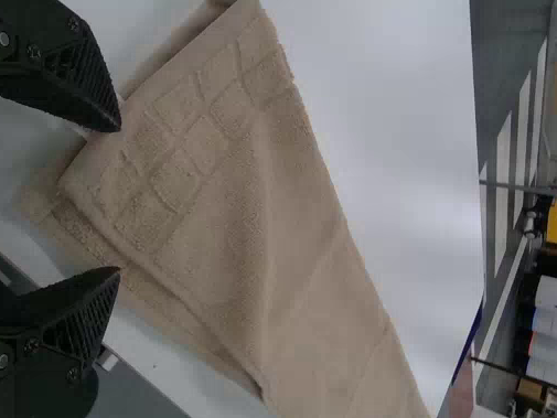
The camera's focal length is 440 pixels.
**Give me the range from the camera to the surface at (331, 375).
1: 605 millimetres 2: 432 millimetres 3: 308 millimetres**
2: 432 millimetres

**Work out how far the surface at (544, 12) is from the surface at (2, 157).
1: 3362 millimetres 2: 876 millimetres 3: 1716 millimetres 4: 6588 millimetres**
4: 6588 millimetres

**If I'm looking through this camera, how far away is the surface at (194, 10)?
1: 479 millimetres 2: 115 millimetres 3: 235 millimetres 4: 57 millimetres**
3: 235 millimetres

**What's nearer the camera in this picture, the surface at (388, 246) or the surface at (534, 232)?
1: the surface at (388, 246) 2: the surface at (534, 232)**
1: the surface at (388, 246)

**Need the closer of the surface at (544, 12) and the surface at (2, 157) to the camera.
1: the surface at (2, 157) 2: the surface at (544, 12)**
1: the surface at (2, 157)

**Compute the depth of the surface at (463, 393) in camera coordinates.
1: 5463 millimetres 2: 10941 millimetres**
1: 5463 millimetres

